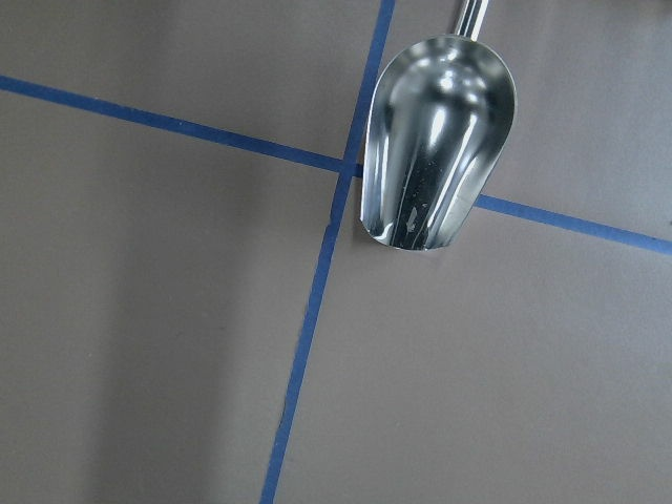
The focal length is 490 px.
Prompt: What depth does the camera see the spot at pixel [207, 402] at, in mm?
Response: 361 millimetres

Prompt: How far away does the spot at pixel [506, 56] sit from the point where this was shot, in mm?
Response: 363 millimetres

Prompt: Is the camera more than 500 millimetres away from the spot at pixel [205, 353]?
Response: no

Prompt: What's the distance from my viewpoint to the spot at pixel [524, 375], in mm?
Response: 374 millimetres

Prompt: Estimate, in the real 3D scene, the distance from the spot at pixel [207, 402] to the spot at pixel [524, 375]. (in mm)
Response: 242 millimetres

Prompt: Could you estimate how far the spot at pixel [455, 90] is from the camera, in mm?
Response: 325 millimetres

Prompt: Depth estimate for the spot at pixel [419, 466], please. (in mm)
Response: 372 millimetres

